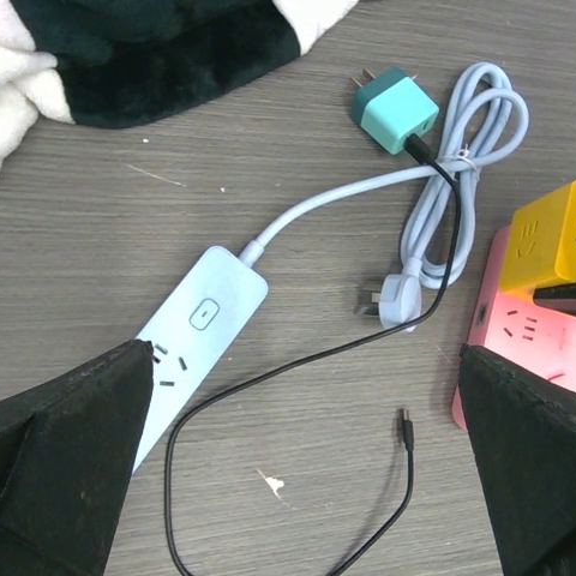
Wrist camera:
Q1. How far should the jaws open to grab the teal adapter?
A1. Around 0.049 m across.

Q2. What's the depth to the teal adapter?
A2. Roughly 0.337 m.

